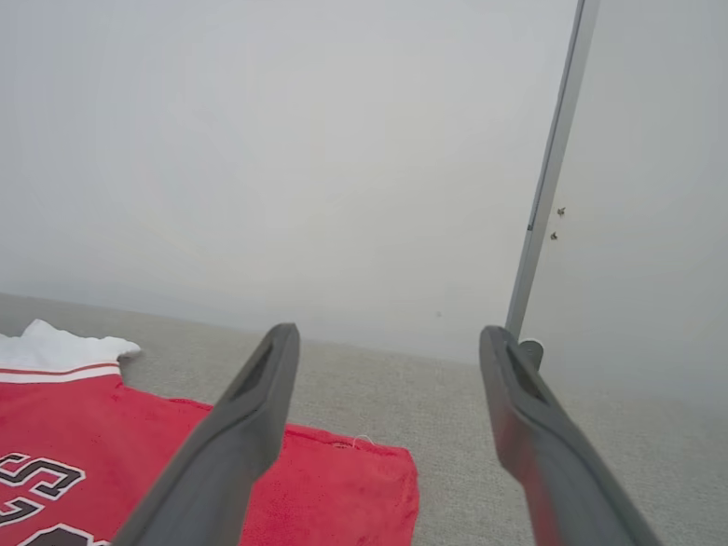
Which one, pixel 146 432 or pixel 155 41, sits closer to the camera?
pixel 146 432

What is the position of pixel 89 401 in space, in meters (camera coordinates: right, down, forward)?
(-0.226, 0.106, 0.387)

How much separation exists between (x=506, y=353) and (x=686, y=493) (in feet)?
1.212

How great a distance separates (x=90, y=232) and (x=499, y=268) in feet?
2.034

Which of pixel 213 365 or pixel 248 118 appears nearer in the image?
pixel 213 365

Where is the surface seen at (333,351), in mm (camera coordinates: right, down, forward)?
(-32, 84, 492)

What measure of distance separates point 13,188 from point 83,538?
24.73 inches

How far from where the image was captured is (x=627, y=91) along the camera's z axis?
57.3 centimetres

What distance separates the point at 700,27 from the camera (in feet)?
1.743

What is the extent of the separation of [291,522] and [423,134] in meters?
0.463

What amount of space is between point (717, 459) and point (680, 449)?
0.100 feet

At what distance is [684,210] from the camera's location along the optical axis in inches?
24.72

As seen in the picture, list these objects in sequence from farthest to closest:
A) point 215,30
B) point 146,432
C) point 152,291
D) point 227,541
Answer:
point 152,291 > point 215,30 > point 146,432 > point 227,541

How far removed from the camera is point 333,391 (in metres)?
0.425

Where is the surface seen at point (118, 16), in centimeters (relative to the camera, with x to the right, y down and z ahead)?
(-31.2, -32.7, 57.8)

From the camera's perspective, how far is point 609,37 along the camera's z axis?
1.801 ft

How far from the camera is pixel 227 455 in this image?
0.080 m

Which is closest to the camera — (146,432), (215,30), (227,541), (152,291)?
(227,541)

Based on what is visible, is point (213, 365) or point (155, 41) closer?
point (213, 365)

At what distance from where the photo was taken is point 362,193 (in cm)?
63.4

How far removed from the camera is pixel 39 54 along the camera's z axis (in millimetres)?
611

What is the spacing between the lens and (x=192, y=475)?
0.075 m

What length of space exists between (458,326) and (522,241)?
0.535 feet
